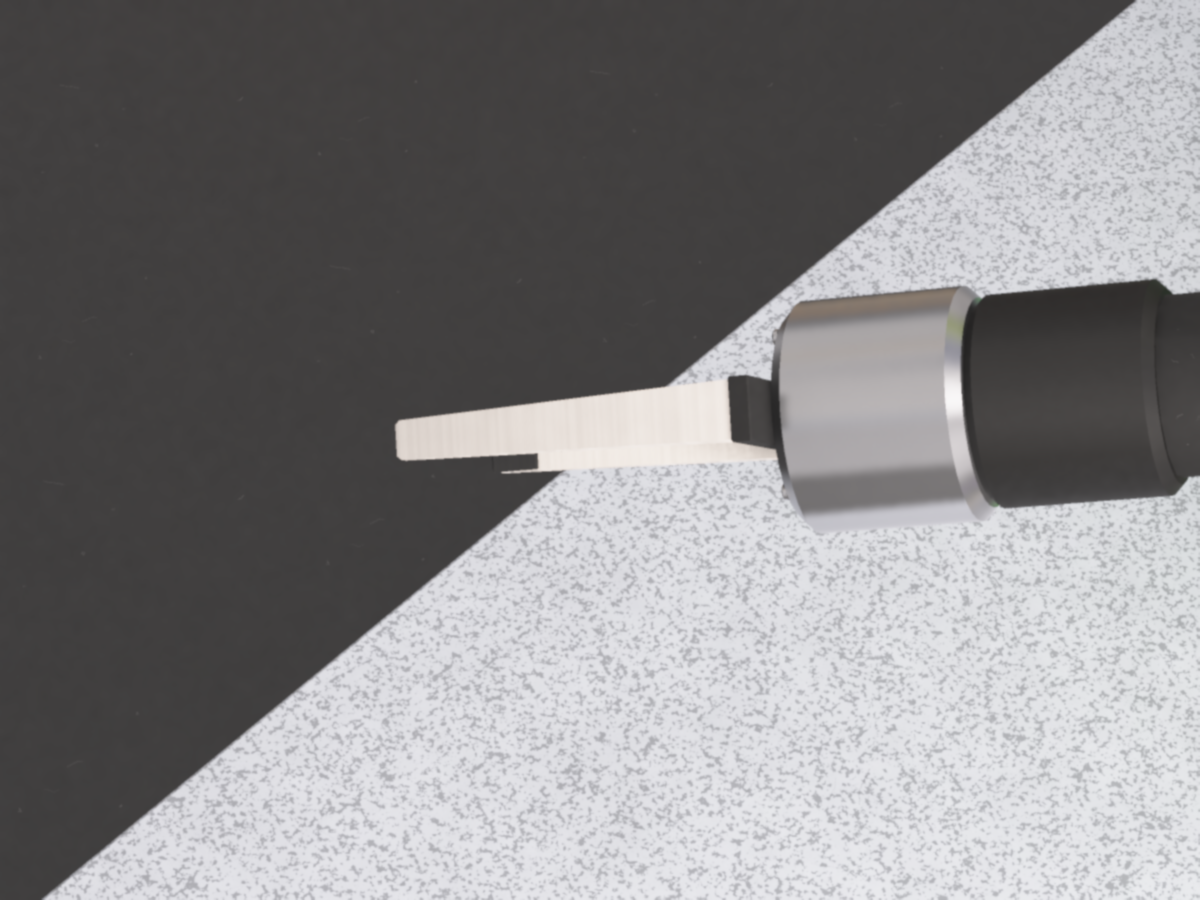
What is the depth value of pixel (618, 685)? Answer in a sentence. It's 155 centimetres away.
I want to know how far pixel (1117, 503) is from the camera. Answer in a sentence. The depth is 162 centimetres.
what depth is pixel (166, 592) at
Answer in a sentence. It's roughly 251 centimetres from the lens.
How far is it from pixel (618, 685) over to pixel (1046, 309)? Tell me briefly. approx 47 centimetres
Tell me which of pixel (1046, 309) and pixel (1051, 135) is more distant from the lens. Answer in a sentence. I think pixel (1051, 135).
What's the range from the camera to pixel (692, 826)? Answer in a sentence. That's 151 centimetres.
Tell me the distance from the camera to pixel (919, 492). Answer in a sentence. It's roughly 112 centimetres from the lens.
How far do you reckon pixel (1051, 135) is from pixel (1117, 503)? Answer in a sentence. The distance is about 21 centimetres.
